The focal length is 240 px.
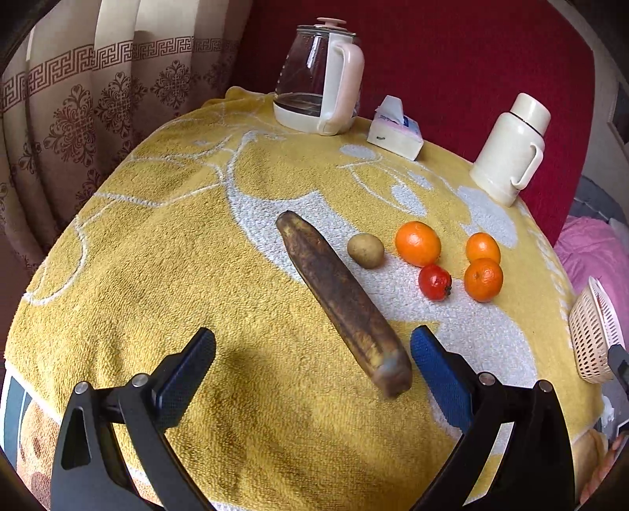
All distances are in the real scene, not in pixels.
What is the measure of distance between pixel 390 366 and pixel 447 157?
0.505m

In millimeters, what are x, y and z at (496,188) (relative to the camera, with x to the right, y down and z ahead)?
(373, -143, 367)

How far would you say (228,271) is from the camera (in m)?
0.159

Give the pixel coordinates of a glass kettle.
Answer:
[319,90]

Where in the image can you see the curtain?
[79, 98]

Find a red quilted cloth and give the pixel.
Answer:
(452,59)

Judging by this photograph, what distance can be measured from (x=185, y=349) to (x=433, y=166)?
0.452 metres

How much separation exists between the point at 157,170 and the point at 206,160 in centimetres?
5.9

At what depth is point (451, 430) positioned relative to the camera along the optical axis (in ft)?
0.347

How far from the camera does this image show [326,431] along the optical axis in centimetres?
10.2

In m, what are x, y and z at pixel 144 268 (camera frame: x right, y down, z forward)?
(-0.117, 0.006, 0.139)

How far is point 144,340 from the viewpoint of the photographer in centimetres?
10.9

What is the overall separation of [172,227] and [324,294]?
0.132 metres

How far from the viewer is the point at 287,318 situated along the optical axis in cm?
14.6

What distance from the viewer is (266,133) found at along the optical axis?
1.001 feet

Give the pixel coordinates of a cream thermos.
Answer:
(509, 149)

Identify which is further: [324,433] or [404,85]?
[404,85]

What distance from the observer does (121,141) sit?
343 millimetres

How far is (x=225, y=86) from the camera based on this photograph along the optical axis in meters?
0.721

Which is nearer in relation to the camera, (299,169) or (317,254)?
(317,254)

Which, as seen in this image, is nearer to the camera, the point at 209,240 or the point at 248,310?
the point at 248,310

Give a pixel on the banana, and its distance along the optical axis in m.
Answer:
(338, 299), 0.125 m

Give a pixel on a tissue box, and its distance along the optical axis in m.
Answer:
(395, 132), 0.344 m
